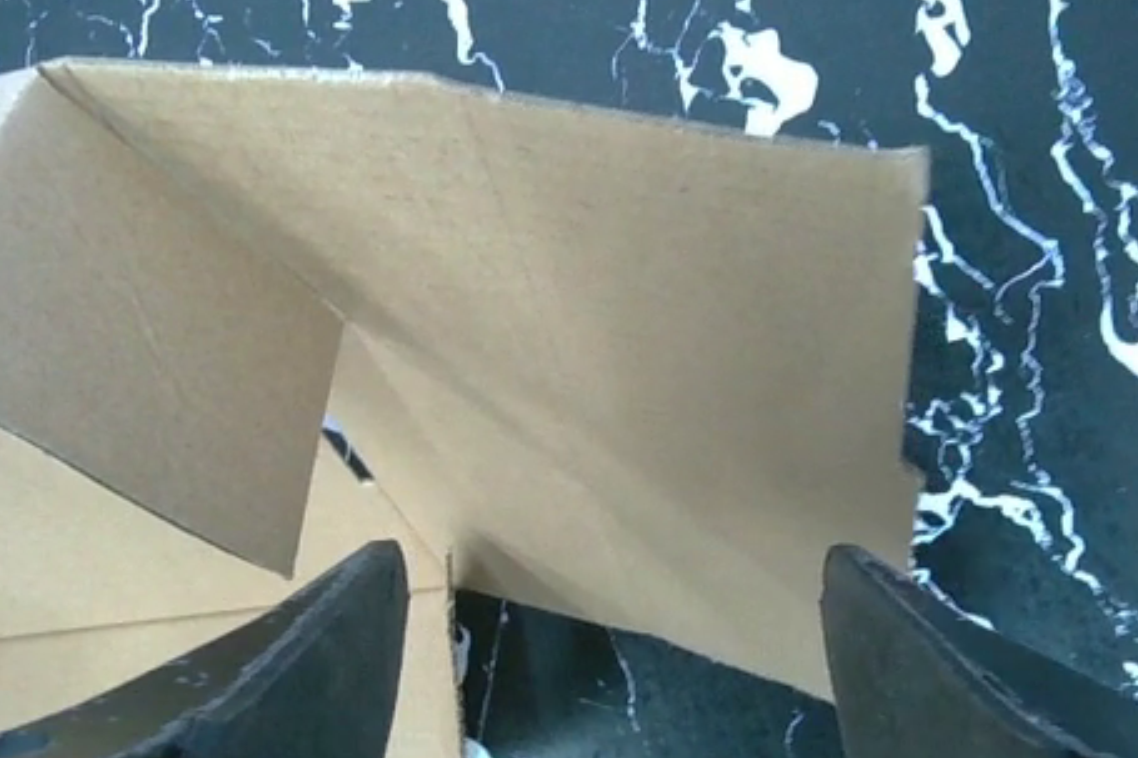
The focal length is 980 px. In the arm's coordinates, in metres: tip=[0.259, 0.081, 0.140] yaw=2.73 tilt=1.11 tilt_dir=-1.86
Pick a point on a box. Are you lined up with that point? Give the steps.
Box: at (21, 343)
Where the gripper would land if it went straight down: (710, 603)
Gap right in the image ~ -0.067 m
Gap up in the image ~ 0.026 m
Image right, in the arm's axes = (cos(yaw), sin(yaw)) = (cos(2.73), sin(2.73)) = (-0.916, 0.400)
Image up, in the arm's axes = (-sin(yaw), cos(yaw)) = (-0.400, -0.916)
Move = gap right * image right + gap up * image up = -0.067 * (-0.916, 0.400) + 0.026 * (-0.400, -0.916) = (0.051, -0.051) m
Goal = tip + move = (0.259, 0.081) + (0.051, -0.051) = (0.310, 0.030) m
Length of the move = sqrt(0.051**2 + (-0.051)**2) = 0.072 m
Lined up (within 0.02 m)? 0.072 >= 0.02, so no
